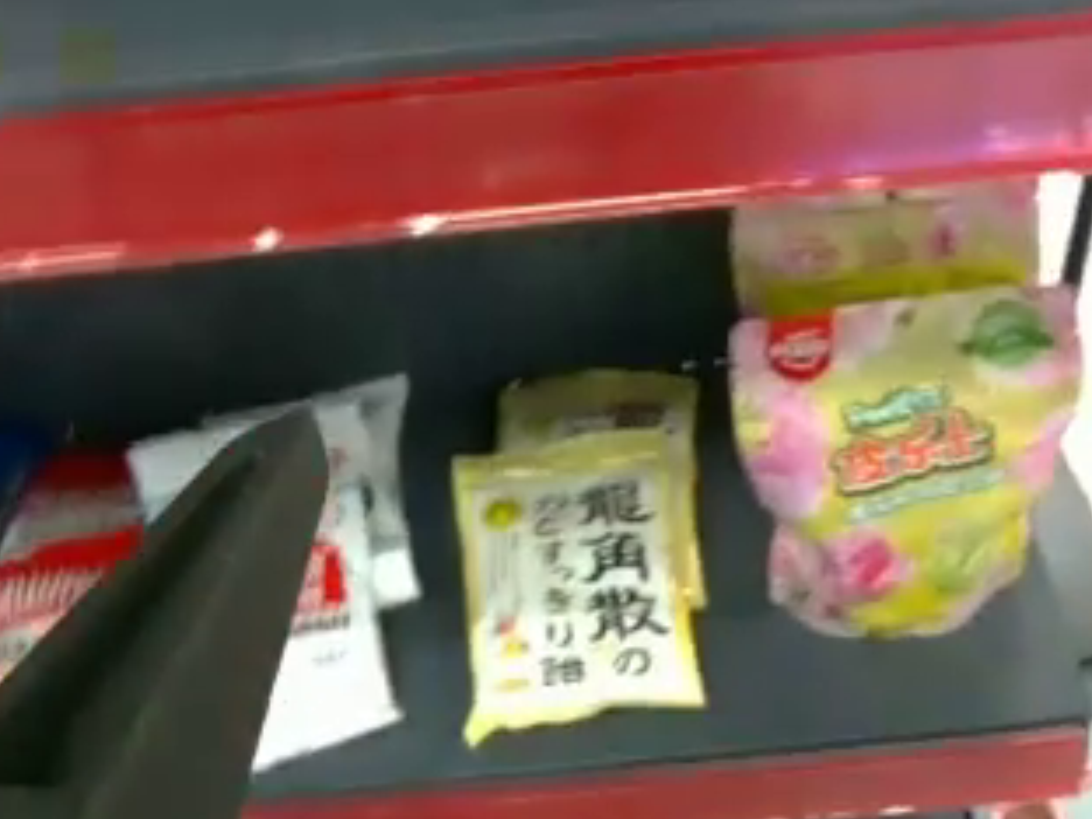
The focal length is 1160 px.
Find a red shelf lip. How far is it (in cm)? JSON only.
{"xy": [222, 176], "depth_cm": 30.1}
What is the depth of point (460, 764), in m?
0.623
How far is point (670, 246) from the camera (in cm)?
71.2
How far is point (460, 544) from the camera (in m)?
0.709
